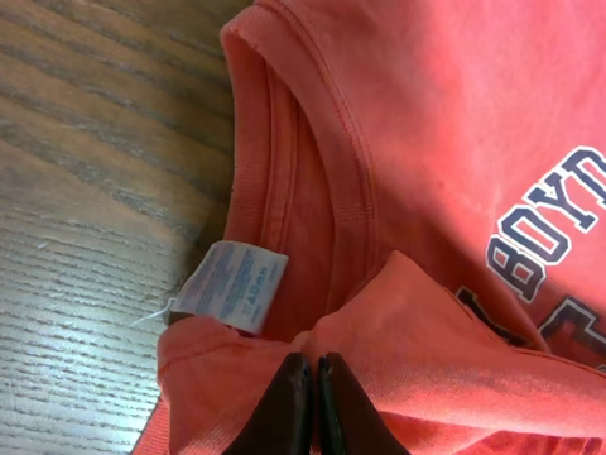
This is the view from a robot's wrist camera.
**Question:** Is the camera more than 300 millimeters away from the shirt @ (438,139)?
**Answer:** No

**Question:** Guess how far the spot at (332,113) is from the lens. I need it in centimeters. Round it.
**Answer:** 15 centimeters

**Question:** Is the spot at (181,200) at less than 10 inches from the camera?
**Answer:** Yes

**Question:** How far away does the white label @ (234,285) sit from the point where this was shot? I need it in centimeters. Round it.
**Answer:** 15 centimeters

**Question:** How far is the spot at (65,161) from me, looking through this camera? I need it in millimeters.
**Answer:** 142 millimeters

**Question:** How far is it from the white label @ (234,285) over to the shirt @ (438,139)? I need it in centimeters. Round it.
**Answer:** 10 centimeters

